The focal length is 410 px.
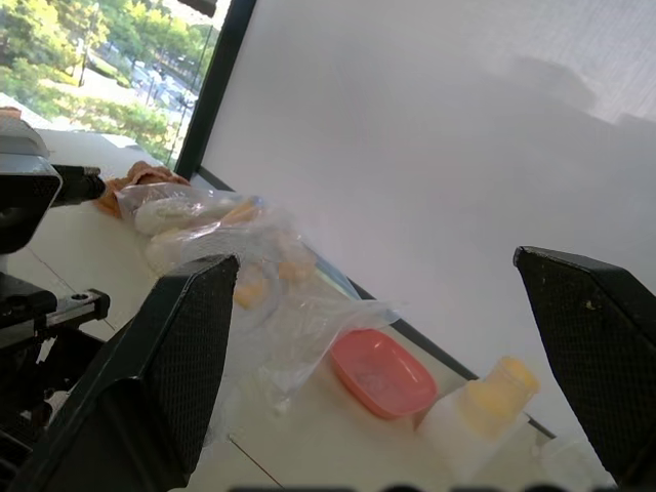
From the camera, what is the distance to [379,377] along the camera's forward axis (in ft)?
1.705

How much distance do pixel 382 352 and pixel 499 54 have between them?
47.7cm

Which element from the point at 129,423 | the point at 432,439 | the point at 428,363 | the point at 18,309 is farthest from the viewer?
the point at 428,363

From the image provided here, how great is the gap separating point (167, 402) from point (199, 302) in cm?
2.0

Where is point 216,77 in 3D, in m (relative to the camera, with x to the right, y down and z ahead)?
(-0.221, -0.354, 0.845)

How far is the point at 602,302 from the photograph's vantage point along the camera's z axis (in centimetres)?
7.0

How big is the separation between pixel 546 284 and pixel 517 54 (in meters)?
0.633

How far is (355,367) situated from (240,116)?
1.902 feet

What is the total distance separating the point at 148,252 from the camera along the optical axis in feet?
1.605

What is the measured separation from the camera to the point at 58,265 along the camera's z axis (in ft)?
1.492

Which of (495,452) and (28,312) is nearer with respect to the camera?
(28,312)

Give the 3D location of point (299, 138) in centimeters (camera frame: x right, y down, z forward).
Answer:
(-4.3, -20.6, 77.8)

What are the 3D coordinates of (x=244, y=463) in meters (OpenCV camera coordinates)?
(-0.067, 0.188, 0.346)

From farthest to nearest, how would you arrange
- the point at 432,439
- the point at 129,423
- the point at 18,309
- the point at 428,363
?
the point at 428,363
the point at 432,439
the point at 18,309
the point at 129,423

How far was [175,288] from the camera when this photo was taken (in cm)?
7.4

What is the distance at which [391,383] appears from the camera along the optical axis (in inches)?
20.45

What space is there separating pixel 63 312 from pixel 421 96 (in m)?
0.627

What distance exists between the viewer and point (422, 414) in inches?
19.56

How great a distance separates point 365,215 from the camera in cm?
71.8

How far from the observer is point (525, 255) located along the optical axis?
9.8 centimetres

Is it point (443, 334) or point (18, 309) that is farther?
point (443, 334)

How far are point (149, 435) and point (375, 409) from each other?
0.434 meters

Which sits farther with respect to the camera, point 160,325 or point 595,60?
point 595,60
